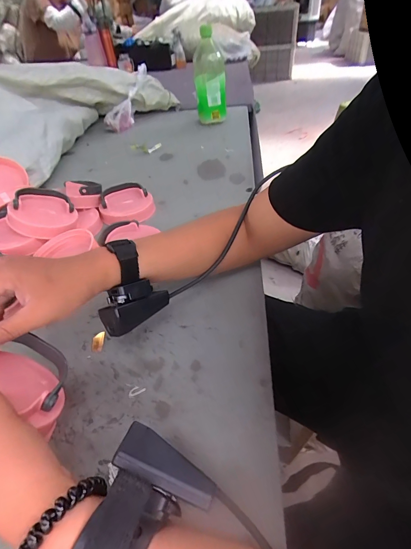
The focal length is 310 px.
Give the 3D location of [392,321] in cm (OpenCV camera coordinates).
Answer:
(26.3, 6.7, 44.1)

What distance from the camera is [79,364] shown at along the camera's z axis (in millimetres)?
334

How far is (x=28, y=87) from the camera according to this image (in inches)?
29.94

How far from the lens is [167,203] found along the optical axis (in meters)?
0.58

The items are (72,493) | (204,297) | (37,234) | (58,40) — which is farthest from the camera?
(58,40)

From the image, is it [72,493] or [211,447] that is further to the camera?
[211,447]

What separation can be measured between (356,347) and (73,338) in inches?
15.18

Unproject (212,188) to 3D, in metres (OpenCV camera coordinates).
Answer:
(0.015, -0.168, 0.611)

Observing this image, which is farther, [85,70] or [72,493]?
[85,70]

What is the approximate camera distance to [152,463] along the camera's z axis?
206 mm

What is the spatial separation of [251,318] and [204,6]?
6.128 ft

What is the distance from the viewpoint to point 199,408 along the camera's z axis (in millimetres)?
292

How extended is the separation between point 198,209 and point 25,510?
0.47m

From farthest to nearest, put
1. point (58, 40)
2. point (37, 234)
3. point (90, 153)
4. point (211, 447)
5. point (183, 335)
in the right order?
point (58, 40)
point (90, 153)
point (37, 234)
point (183, 335)
point (211, 447)

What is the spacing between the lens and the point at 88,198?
53.8 cm

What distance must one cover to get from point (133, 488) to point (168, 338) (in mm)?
181

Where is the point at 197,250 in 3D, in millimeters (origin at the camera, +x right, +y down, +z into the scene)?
(-9, -28, 364)

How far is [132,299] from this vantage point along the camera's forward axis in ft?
1.02

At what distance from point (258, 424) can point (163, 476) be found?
0.10 metres

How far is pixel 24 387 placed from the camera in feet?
0.84

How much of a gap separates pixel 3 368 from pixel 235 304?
24.6 cm

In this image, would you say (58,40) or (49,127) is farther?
(58,40)

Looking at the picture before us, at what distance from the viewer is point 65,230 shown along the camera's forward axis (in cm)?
46.2
